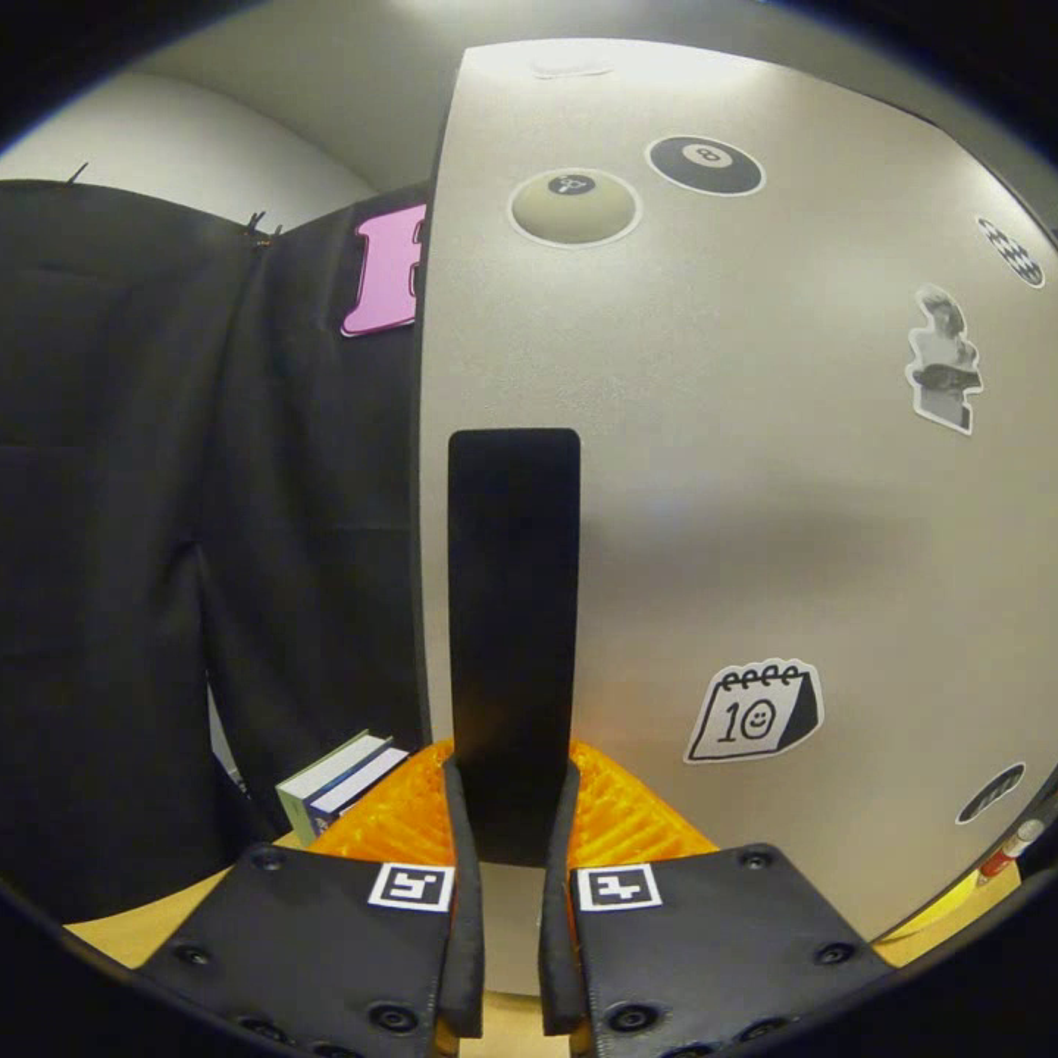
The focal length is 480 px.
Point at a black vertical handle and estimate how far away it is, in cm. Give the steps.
Position in the image: (512, 588)
Edge pixels: (450, 648), (575, 648)
Apparent size = 575 - 450 = 125 px
True size ≈ 3.1 cm
Depth = focal length × true size / apparent size = 480 × 3.1 / 125 = 11.9 cm
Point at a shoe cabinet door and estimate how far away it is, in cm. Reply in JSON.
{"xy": [775, 484], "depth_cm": 13.8}
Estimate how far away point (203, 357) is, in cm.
75.4
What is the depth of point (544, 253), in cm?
14.9
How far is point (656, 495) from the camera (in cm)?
14.8
